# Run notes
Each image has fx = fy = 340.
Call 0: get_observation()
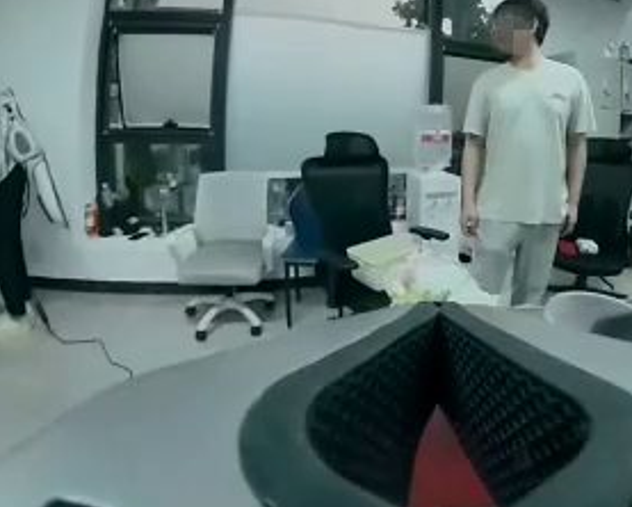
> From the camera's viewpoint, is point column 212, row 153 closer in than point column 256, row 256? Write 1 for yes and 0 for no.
0
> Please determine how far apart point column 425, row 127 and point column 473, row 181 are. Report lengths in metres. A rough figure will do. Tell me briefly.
Roughly 0.9 m.
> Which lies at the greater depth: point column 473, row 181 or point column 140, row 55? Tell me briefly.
That would be point column 140, row 55.
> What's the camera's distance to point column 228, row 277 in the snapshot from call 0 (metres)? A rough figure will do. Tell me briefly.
2.0 m, roughly.
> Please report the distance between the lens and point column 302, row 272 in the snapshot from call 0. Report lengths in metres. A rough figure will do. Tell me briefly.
Approximately 2.6 m.
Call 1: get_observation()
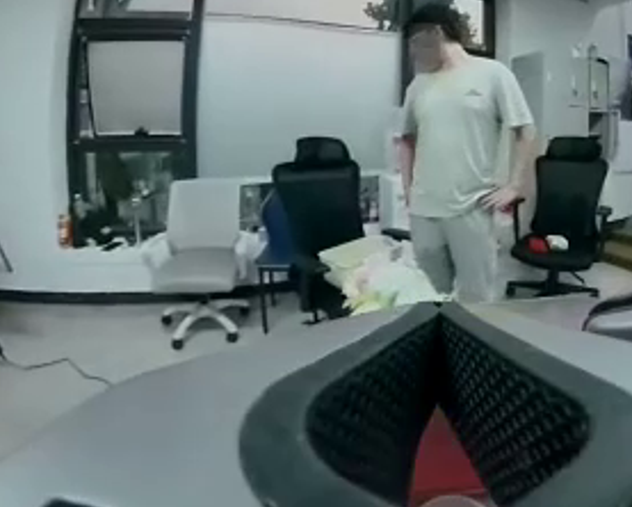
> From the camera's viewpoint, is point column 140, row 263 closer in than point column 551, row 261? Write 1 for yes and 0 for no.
0
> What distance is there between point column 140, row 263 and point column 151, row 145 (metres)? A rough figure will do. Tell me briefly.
0.8 m or so.
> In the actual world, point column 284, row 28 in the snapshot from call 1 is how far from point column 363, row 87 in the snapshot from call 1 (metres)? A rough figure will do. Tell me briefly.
They're about 0.8 m apart.
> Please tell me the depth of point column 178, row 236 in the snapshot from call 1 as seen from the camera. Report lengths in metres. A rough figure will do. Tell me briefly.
Around 2.3 m.
